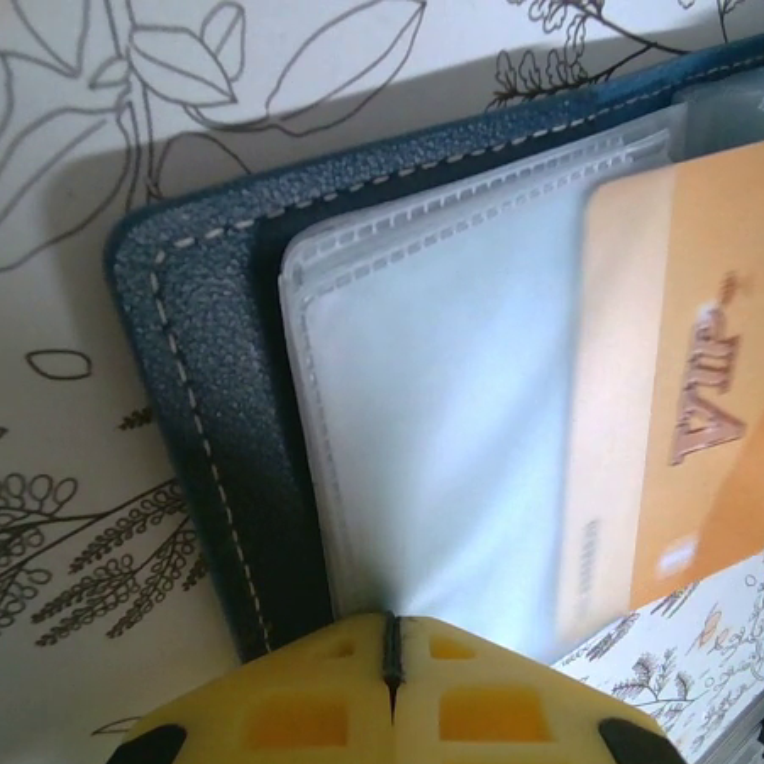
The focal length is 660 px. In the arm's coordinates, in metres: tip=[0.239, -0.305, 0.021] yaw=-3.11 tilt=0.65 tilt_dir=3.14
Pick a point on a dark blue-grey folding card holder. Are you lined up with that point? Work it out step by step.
Dark blue-grey folding card holder: pixel (193, 263)
Going straight down, the gripper lands at: (358, 616)
Offset right in the image ≈ -0.019 m
Offset up in the image ≈ 0.059 m
Image right, in the arm's axes = (cos(yaw), sin(yaw)) = (cos(-3.11), sin(-3.11)) = (-1.000, -0.032)
Image up, in the arm's axes = (-sin(yaw), cos(yaw)) = (0.032, -1.000)
Move = offset right × image right + offset up × image up = -0.019 × (-1.000, -0.032) + 0.059 × (0.032, -1.000) = (0.021, -0.058) m
Goal = tip + move = (0.239, -0.305) + (0.021, -0.058) = (0.260, -0.363) m
Length of the move = √(0.021² + (-0.058)²) = 0.062 m
Lined up (within 0.02 m)? 0.062 ≥ 0.02, so no
